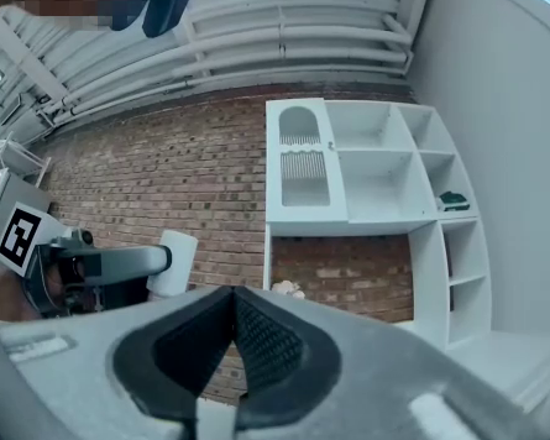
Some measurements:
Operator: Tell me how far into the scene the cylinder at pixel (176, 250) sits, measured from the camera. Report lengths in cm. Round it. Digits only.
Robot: 19
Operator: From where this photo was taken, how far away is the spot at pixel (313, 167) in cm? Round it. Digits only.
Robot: 79
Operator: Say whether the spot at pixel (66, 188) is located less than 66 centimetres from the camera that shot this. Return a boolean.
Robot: False
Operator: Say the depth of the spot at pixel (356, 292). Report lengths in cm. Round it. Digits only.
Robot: 97
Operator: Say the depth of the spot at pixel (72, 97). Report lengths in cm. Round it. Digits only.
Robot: 110
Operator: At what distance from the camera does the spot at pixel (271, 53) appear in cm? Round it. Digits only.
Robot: 115
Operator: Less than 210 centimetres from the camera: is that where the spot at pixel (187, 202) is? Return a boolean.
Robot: True
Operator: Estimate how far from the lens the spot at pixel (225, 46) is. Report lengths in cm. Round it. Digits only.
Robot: 108
